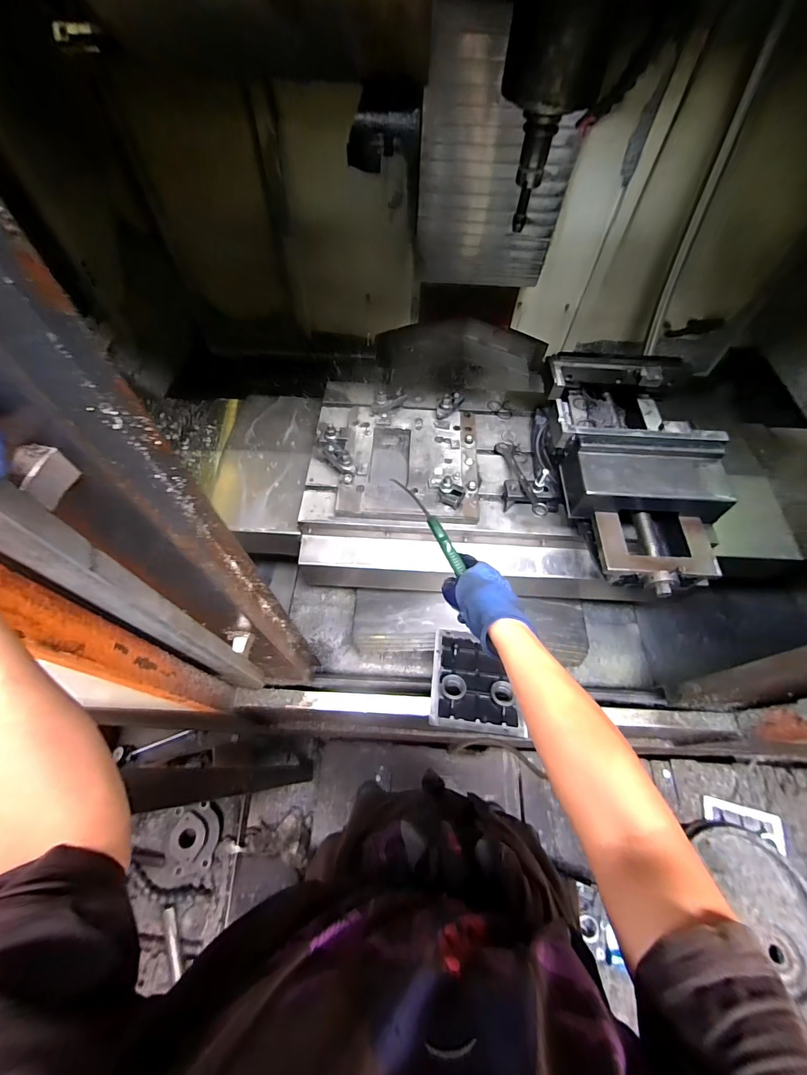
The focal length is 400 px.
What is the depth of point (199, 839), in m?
0.772
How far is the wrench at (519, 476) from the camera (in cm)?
97.8
